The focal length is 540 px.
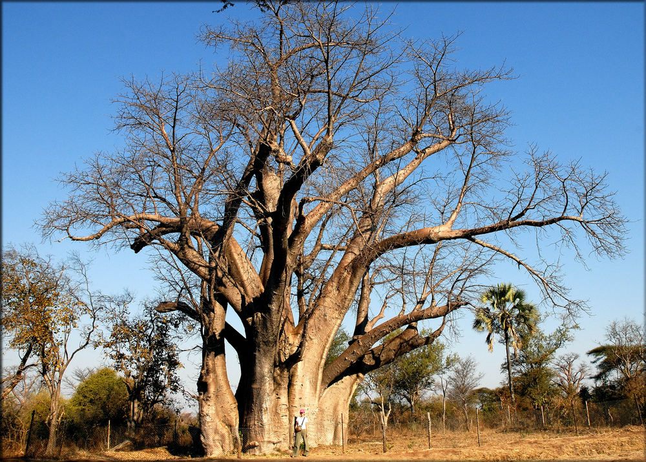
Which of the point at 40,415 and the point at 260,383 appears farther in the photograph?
the point at 40,415

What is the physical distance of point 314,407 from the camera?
45.5 ft

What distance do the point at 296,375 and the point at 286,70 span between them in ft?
24.4

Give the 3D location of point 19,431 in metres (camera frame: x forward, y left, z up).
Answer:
(16.44, 9.28, -6.13)

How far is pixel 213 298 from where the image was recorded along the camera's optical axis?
13.1 m

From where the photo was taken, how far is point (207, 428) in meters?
12.7

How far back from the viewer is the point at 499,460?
1130cm

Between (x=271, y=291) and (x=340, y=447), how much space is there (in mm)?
4693

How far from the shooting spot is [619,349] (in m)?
24.9

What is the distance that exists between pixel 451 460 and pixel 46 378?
11992 mm

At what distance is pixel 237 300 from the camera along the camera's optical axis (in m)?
13.8

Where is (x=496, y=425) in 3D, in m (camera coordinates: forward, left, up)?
(20.95, -6.75, -7.57)

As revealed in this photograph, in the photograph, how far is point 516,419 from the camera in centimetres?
1964

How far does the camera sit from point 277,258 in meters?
11.8

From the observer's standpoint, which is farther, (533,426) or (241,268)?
(533,426)

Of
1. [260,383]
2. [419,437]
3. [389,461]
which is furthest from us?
[419,437]

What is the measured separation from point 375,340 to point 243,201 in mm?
5153

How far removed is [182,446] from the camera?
15.0m

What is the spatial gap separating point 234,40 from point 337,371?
28.7 feet

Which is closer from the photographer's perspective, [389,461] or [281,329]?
[389,461]

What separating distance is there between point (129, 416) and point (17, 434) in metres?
3.28

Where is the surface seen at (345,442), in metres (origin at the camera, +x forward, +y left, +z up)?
(14.21, -0.59, -5.59)

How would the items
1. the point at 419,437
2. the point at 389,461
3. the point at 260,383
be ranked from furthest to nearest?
the point at 419,437
the point at 260,383
the point at 389,461
